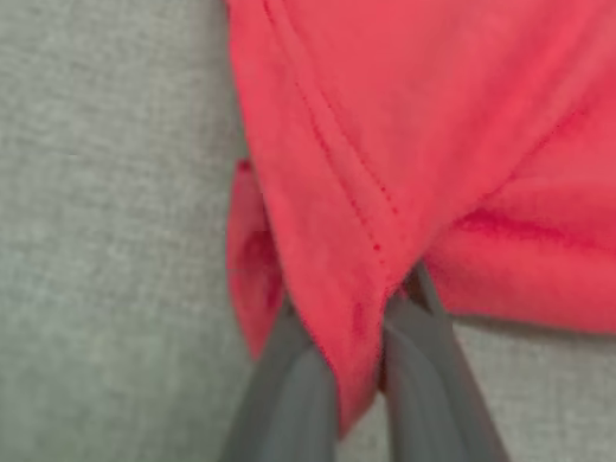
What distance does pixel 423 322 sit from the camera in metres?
0.077

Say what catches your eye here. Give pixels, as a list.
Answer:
- red hem [353, 296]

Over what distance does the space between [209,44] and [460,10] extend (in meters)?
0.070

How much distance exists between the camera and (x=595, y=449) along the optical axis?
0.387 feet

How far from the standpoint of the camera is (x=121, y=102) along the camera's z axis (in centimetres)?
12.6

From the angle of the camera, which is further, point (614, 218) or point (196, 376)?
point (614, 218)

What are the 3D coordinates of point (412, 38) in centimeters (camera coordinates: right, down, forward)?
(2.7, -5.0, 14.4)

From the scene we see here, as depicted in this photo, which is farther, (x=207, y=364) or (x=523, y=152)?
(x=523, y=152)

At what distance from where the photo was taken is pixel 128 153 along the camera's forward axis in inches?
4.76

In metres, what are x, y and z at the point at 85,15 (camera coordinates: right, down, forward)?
(-0.051, -0.050, 0.135)

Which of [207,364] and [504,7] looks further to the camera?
[504,7]

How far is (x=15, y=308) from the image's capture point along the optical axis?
102mm

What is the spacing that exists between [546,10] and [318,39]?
7.5 cm

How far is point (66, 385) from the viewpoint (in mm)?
99

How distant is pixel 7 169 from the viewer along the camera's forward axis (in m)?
0.113

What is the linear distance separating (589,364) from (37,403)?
110mm

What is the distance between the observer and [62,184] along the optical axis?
0.376 feet

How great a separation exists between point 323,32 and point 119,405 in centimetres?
9.3
